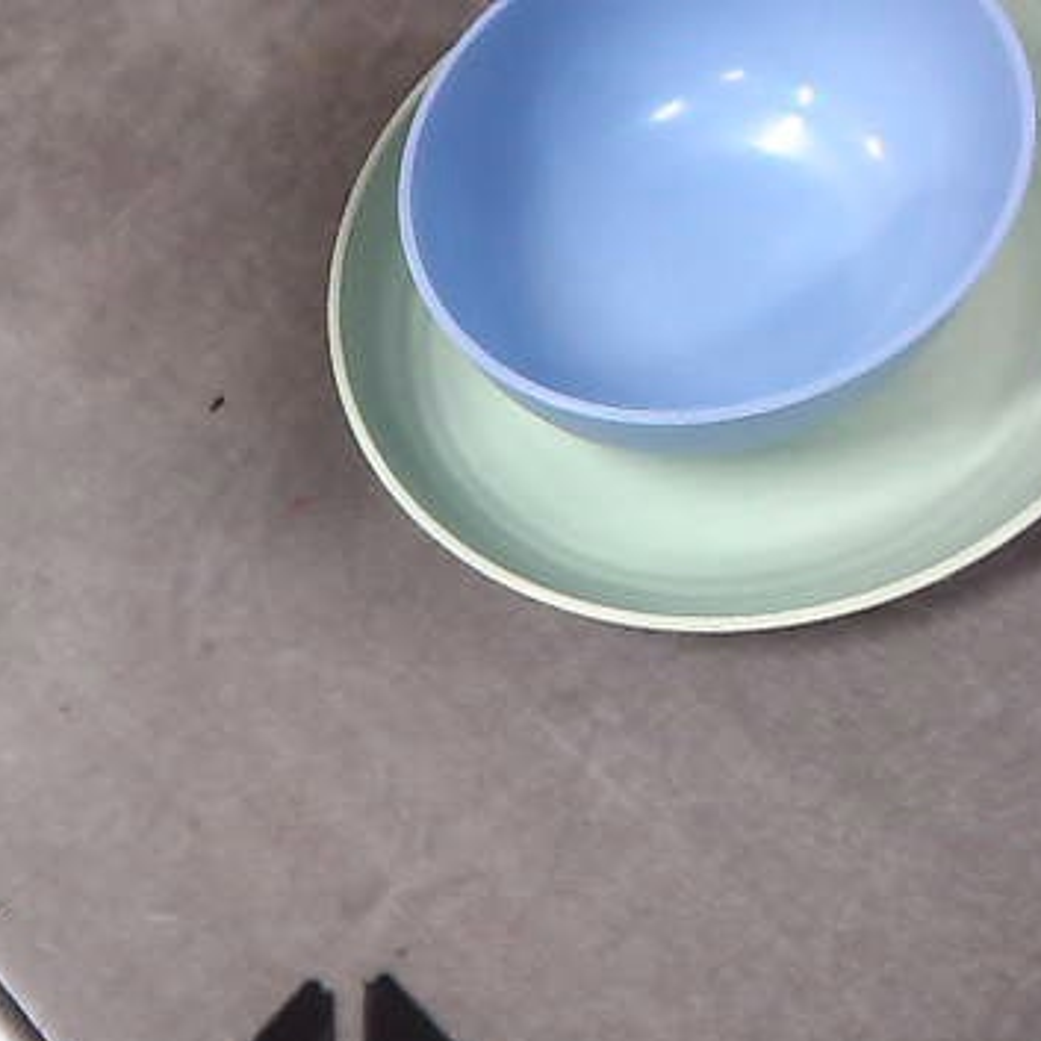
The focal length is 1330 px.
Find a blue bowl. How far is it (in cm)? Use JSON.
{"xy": [694, 213], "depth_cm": 35.1}
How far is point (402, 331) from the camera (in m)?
0.37
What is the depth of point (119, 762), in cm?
35.5
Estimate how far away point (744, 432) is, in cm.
28.1
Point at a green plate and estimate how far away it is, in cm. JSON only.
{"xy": [833, 523], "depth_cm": 31.9}
